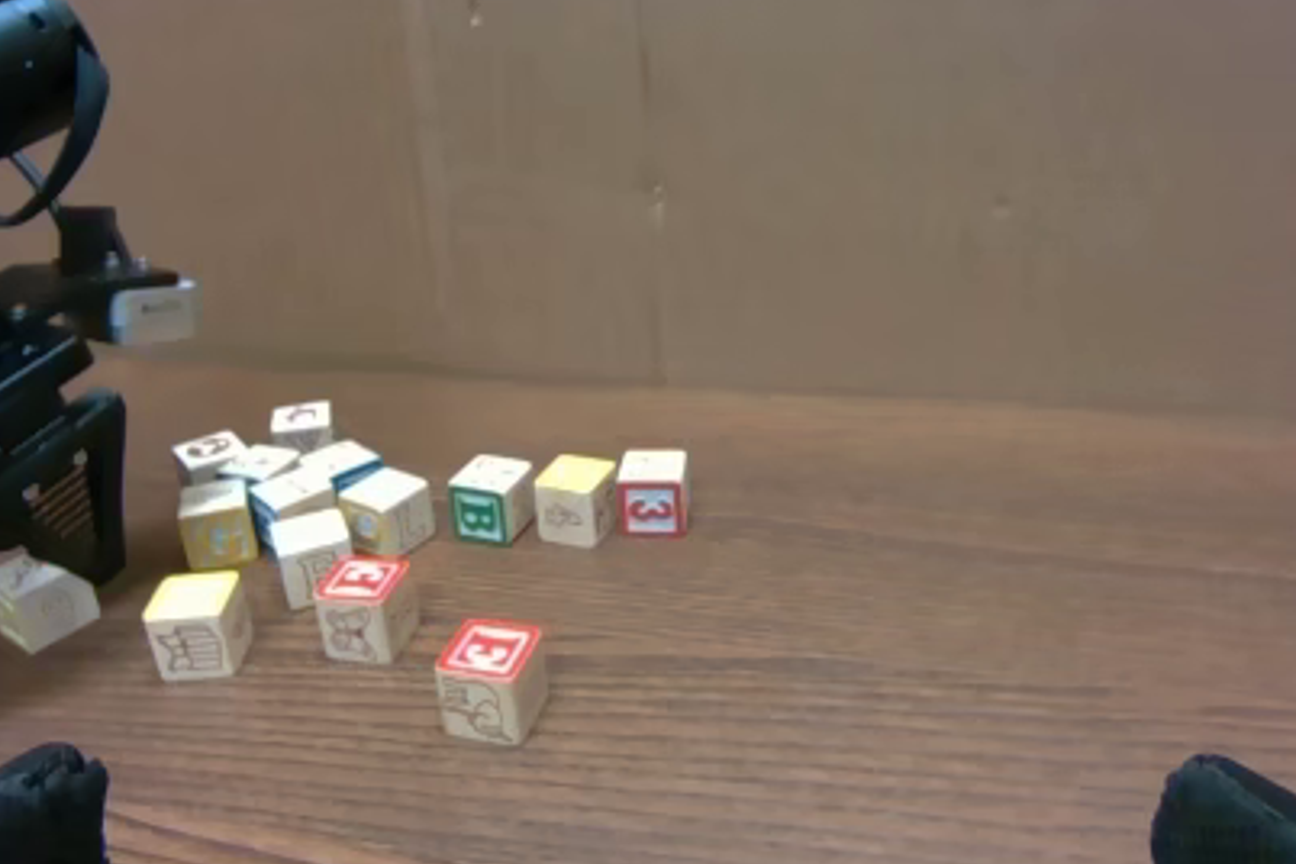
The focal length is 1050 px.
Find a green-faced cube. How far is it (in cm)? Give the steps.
Pixel: (491, 485)
Opposite edges: (491, 456), (491, 543)
Apparent span = 543 - 456 = 87 px
True span ≈ 4.1 cm
Depth = focal length · true span / apparent span = 1050 · 4.1 / 87 = 49.5 cm
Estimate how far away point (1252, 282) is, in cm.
54.4
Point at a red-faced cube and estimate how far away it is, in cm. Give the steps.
Pixel: (656, 469)
Opposite edges: (652, 452), (652, 536)
Apparent span = 536 - 452 = 84 px
True span ≈ 3.9 cm
Depth = focal length · true span / apparent span = 1050 · 3.9 / 84 = 48.8 cm
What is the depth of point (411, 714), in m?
0.389
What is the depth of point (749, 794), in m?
0.344
